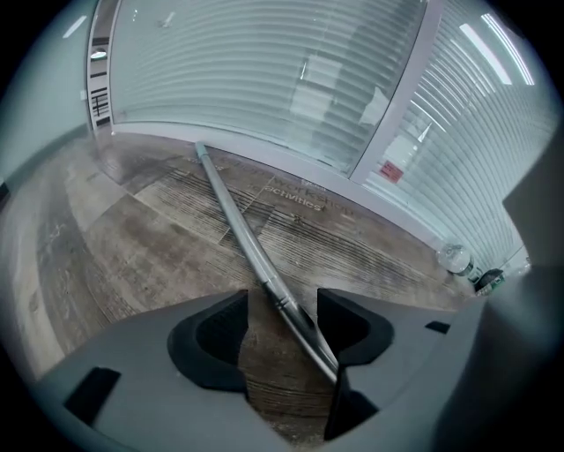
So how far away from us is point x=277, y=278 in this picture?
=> Somewhere near 12.2 centimeters.
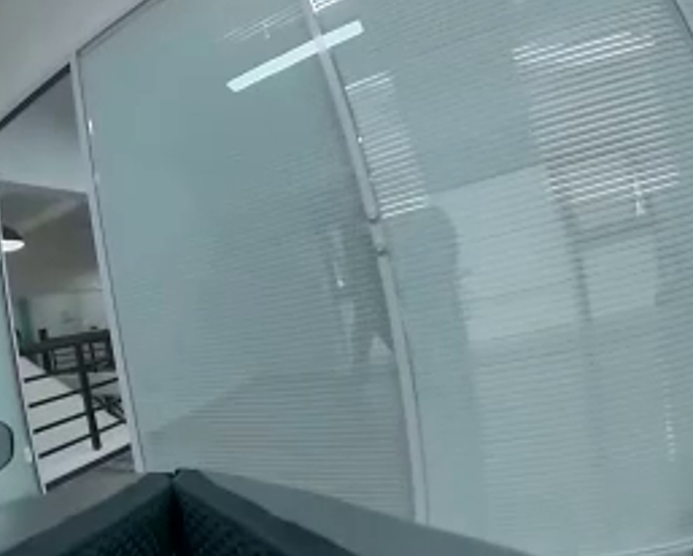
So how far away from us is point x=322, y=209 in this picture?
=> Somewhere near 137.5 centimeters.
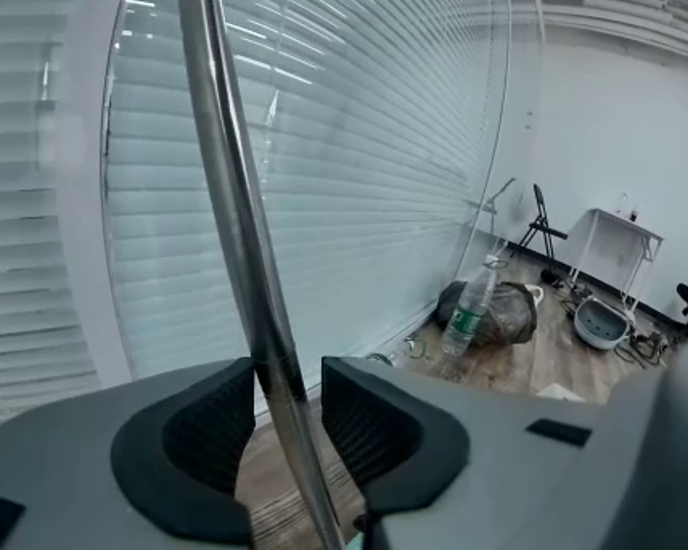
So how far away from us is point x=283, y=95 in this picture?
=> Somewhere near 21.8 centimeters.
